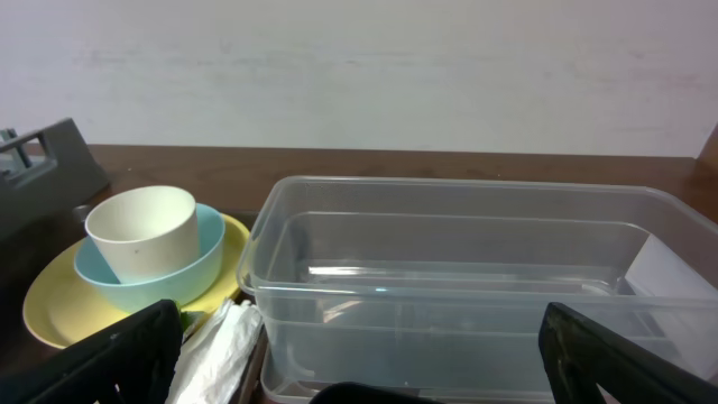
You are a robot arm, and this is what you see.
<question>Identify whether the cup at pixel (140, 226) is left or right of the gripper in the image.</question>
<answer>left</answer>
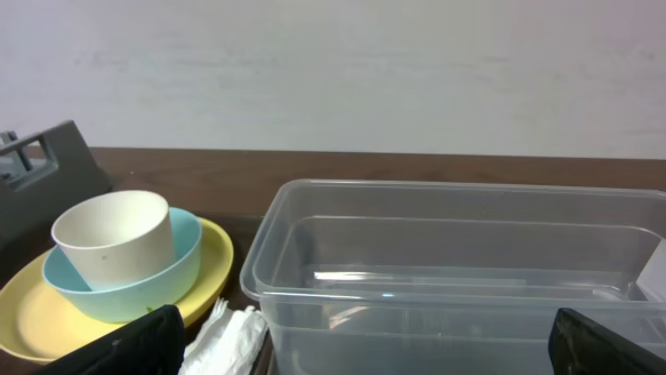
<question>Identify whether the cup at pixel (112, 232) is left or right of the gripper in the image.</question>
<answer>left</answer>
